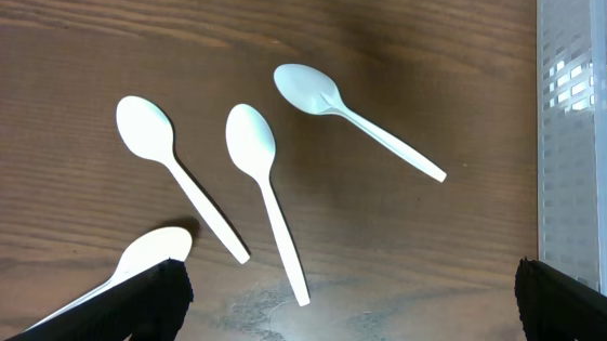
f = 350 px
TCP to the white spoon at pixel (x=251, y=144) along tool axis - 7.5 in
the white spoon at pixel (x=251, y=144) left/right from fingers - left 3.1 in
end effector to the white plastic utensil at pixel (x=145, y=128) axial - 7.6 in
the white plastic utensil at pixel (x=145, y=128) lateral displacement - left 6.5 in
